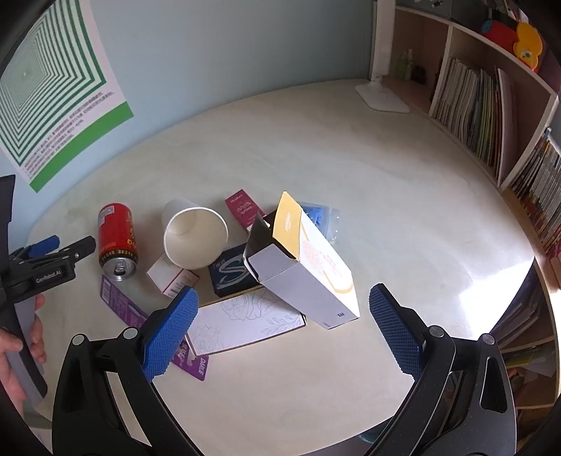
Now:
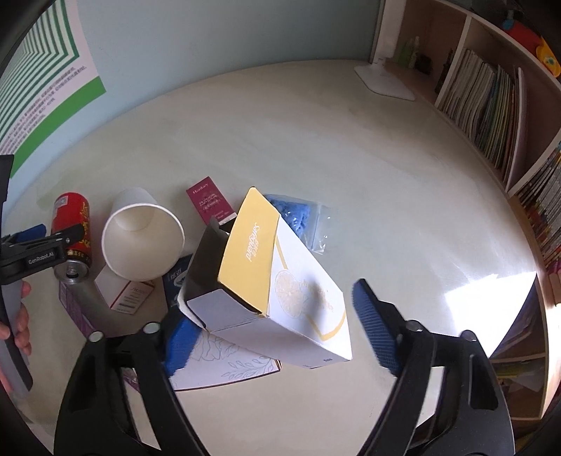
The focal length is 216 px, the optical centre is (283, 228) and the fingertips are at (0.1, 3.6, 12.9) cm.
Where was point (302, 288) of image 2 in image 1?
[319, 255]
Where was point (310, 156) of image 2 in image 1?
[320, 170]
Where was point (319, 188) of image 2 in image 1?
[328, 194]
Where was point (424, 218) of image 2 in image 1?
[419, 216]
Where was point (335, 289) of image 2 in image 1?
[343, 264]
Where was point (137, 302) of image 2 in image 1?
[184, 289]
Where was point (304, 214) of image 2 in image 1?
[319, 215]
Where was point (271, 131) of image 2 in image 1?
[286, 150]
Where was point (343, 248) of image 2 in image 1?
[349, 241]
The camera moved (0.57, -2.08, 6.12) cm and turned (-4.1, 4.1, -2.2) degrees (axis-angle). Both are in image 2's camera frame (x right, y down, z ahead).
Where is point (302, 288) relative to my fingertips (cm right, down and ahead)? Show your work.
In image 1: (319, 255)
Lens distortion: small
Without the rotation = (319, 255) rotated by (4.1, -4.1, 2.2) degrees = (302, 240)
Parallax in y = 240 - 288 = -48 px
Pixels from centre = 240 - 228 = 12 px
Depth = (focal length · move down - pixels from centre · move ahead) / parallax = (216 · (-2.08) - 12 · 6.12) / (-48) = (-449.28 - 73.44) / (-48) = -522.72 / (-48) = 10.9 cm
Right of the camera = (x - centre x) · depth / focal length = (302 - 283) · 10.9 / 216 = 1.0 cm
Down from the camera = (y - centre y) · depth / focal length = (288 - 228) · 10.9 / 216 = 3.0 cm
From the fingertips = (right, down, depth) - fingertips = (1.0, 3.0, 10.9) - (0.1, 3.6, 12.9) = (0.9, -0.6, -2.0) cm
Is that point where the fingertips would close? maybe
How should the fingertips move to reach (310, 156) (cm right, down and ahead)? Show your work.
In image 1: (320, 170)
Lens distortion: small
Without the rotation = (320, 170) rotated by (4.1, -4.1, 2.2) degrees = (307, 155)
Parallax in x = 307 - 310 = -3 px, too small to triangulate
Depth ≈ 26.0 cm
Right of the camera ≈ 3.4 cm
Down from the camera ≈ -9.1 cm
From the fingertips = (right, down, depth) - fingertips = (3.4, -9.1, 26.0) - (0.1, 3.6, 12.9) = (3.3, -12.7, 13.1) cm
Is that point where the fingertips would close? no
